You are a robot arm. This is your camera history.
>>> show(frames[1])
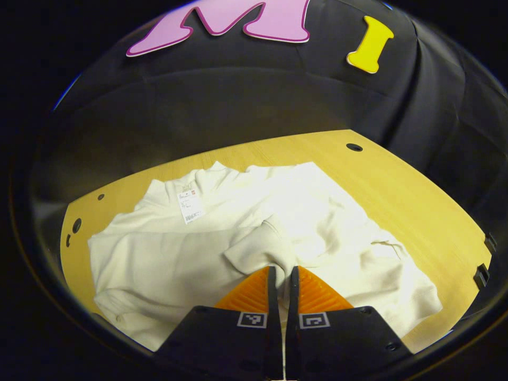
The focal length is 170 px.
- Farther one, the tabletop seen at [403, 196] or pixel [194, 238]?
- The tabletop seen at [403, 196]
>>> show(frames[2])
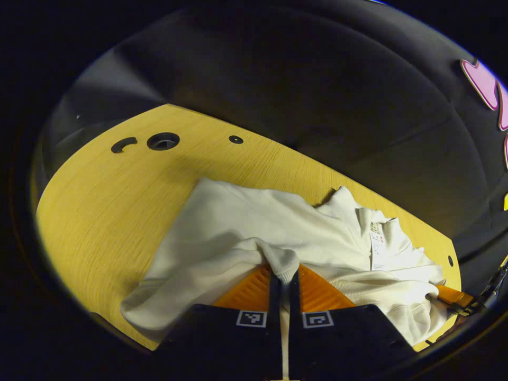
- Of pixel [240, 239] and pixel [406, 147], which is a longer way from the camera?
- Pixel [406, 147]
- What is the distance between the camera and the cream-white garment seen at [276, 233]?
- Approx. 17.0 centimetres
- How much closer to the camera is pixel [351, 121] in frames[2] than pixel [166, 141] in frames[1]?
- 13.9 centimetres
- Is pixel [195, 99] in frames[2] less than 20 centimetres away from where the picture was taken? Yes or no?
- No
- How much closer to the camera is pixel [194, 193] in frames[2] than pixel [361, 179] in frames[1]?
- 13.5 centimetres
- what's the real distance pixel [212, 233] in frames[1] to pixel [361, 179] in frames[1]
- Approx. 32.5 centimetres
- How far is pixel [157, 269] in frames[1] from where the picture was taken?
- Approx. 18.8 centimetres
